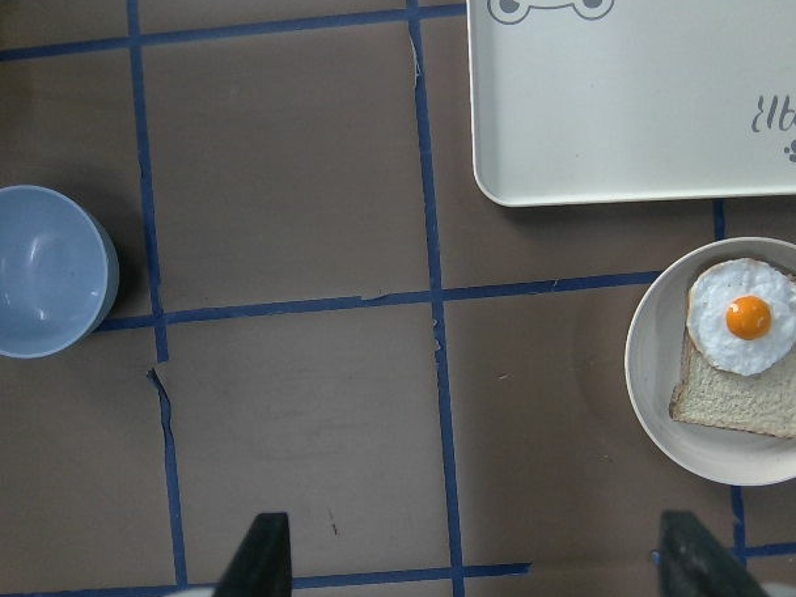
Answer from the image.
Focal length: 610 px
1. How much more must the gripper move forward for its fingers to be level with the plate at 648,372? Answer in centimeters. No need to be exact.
About 34 centimeters.
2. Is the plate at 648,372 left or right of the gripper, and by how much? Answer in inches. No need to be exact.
About 7 inches right, I think.
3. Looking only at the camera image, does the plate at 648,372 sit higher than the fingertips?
Yes.
